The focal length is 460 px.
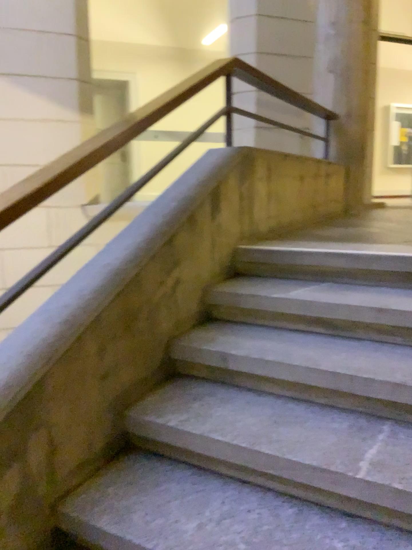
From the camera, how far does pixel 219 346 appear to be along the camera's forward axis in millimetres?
1823

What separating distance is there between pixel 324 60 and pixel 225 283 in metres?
3.12

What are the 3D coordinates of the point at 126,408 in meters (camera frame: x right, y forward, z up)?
(-0.28, 1.63, -0.49)

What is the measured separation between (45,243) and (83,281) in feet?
10.1

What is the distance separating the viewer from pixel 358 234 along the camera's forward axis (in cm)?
304

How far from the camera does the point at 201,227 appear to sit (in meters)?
2.08

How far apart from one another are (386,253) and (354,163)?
2.82m

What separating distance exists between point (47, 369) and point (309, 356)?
2.94 feet

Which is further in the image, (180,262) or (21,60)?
(21,60)

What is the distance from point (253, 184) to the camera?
8.36 ft

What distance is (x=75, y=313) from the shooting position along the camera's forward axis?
1.53 meters

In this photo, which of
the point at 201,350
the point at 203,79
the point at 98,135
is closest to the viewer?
the point at 98,135

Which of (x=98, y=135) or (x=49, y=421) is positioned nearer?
(x=49, y=421)

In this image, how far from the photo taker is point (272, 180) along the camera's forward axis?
281 cm

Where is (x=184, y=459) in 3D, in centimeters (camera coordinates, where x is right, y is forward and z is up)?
(-7, 157, -65)

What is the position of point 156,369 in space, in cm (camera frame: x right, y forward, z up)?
(-19, 183, -40)

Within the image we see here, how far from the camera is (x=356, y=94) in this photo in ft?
15.3

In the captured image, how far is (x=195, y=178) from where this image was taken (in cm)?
227

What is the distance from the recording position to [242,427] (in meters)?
1.48

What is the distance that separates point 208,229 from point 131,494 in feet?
3.81

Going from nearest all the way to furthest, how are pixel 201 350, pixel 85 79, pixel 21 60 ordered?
pixel 201 350 < pixel 21 60 < pixel 85 79

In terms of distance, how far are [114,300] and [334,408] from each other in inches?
33.3

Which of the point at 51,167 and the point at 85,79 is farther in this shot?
the point at 85,79
